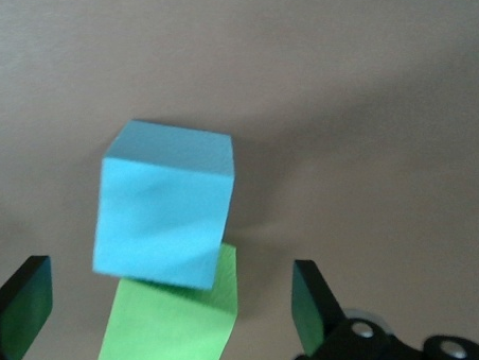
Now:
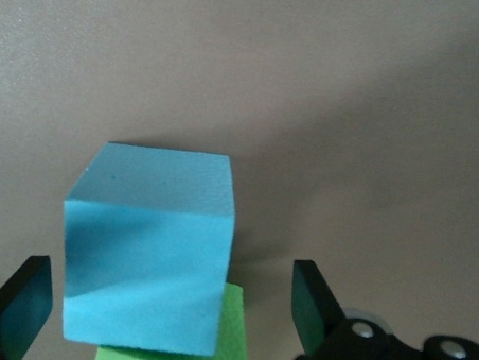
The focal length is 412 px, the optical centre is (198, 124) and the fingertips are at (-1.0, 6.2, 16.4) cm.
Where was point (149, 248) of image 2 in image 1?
[165, 198]
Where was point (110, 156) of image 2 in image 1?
[135, 130]
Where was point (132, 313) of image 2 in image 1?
[150, 251]
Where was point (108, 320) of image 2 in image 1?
[130, 256]
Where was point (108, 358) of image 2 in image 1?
[127, 289]
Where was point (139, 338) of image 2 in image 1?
[153, 272]
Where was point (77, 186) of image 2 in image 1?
[111, 149]
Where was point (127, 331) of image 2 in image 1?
[144, 266]
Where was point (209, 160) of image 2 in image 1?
[214, 138]
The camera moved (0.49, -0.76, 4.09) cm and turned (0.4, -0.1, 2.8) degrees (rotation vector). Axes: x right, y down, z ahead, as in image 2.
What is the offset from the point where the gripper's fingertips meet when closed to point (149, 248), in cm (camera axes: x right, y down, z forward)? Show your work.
In image 1: (165, 198)
Lens distortion: small
Corrected for the turn = (165, 198) rotated by (-0.4, 0.1, -2.8) degrees = (169, 202)
Shift in y = 202 − 248 = -46 px
Pixels from centre = 202 − 124 = 78 px
Depth = (focal length × move down − pixels from centre × move ahead) ÷ shift = (412 × (-0.76) − 78 × 4.09) ÷ (-46) = (-313.12 − 319.02) ÷ (-46) = -632.14 ÷ (-46) = 13.7 cm
Right of the camera = (x − centre x) × depth ÷ focal length = (149 − 198) × 13.7 ÷ 412 = -1.6 cm
Down from the camera = (y − centre y) × depth ÷ focal length = (248 − 124) × 13.7 ÷ 412 = 4.1 cm
From the fingertips = (right, down, depth) − fingertips = (-1.6, 4.1, 13.7) − (-1.0, 6.2, 16.4) = (-0.6, -2.1, -2.7) cm
Is that point where the fingertips would close? no
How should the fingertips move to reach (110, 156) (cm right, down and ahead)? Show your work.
In image 1: (135, 130)
Lens distortion: small
Corrected for the turn = (135, 130) rotated by (-0.4, 0.1, -2.8) degrees = (136, 136)
Shift in x = 136 − 110 = 26 px
Pixels from centre = 136 − 198 = -62 px
Depth = (focal length × move right − pixels from centre × move ahead) ÷ shift = (412 × 0.49 − (-62) × 4.09) ÷ 26 = (201.88 − (-253.58)) ÷ 26 = 455.46 ÷ 26 = 17.5 cm
Right of the camera = (x − centre x) × depth ÷ focal length = (110 − 198) × 17.5 ÷ 412 = -3.7 cm
Down from the camera = (y − centre y) × depth ÷ focal length = (156 − 124) × 17.5 ÷ 412 = 1.4 cm
From the fingertips = (right, down, depth) − fingertips = (-3.7, 1.4, 17.5) − (-1.0, 6.2, 16.4) = (-2.7, -4.8, 1.1) cm
Is that point where the fingertips would close? no
